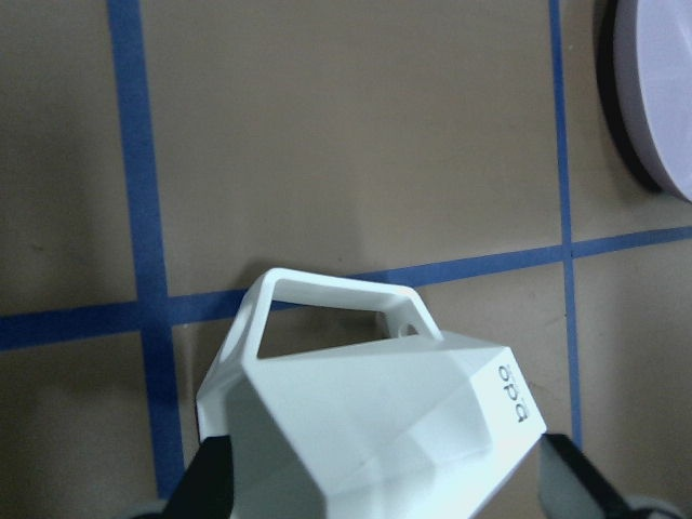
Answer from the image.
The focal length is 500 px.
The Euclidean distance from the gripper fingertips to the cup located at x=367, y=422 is 1 inch.
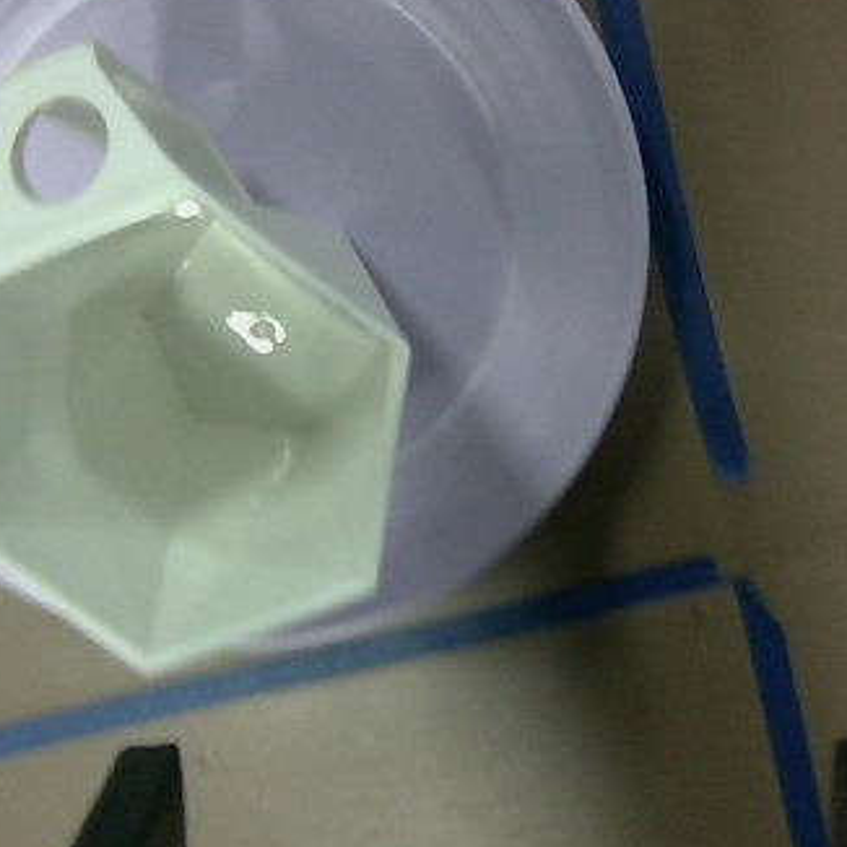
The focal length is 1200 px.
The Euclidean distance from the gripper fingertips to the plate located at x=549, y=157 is 7 inches.
